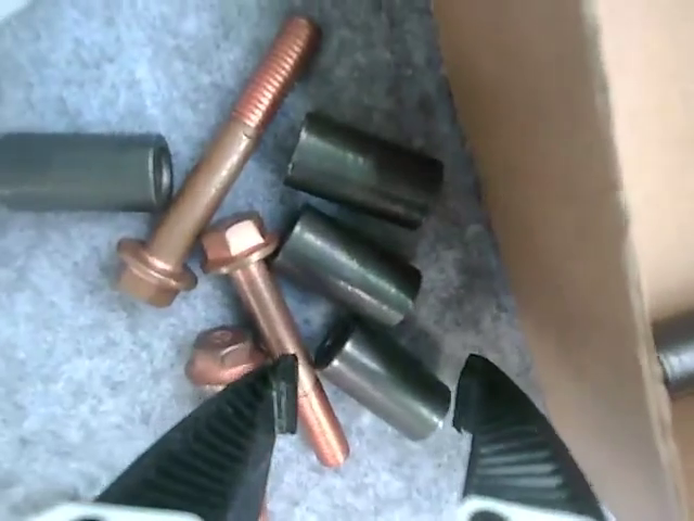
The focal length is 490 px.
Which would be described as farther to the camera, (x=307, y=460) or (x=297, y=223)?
(x=307, y=460)

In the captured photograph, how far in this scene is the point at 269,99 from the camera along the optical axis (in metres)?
0.115

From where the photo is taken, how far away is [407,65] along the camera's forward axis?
12.1 centimetres

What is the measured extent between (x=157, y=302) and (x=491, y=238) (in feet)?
0.292

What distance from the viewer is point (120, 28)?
113mm

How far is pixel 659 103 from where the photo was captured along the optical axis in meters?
0.126

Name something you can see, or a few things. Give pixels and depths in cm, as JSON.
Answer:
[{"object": "lone sleeve", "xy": [88, 169], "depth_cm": 11.0}, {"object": "outer sleeve", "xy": [363, 167], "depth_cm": 11.6}]

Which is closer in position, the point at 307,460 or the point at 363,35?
the point at 363,35

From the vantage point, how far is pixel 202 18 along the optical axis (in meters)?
0.114

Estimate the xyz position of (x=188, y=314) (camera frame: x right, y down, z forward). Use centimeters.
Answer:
(-4.6, 1.5, 13.4)

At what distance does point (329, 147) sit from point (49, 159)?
0.062m

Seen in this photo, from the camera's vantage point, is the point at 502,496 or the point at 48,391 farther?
the point at 48,391

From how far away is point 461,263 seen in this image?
0.137m

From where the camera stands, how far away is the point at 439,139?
12.7 centimetres

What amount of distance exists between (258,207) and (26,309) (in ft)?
0.221

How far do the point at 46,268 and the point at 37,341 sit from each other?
2.1 centimetres

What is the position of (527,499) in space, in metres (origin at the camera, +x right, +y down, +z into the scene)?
(0.029, 0.040, 0.082)

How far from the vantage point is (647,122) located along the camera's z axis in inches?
5.00
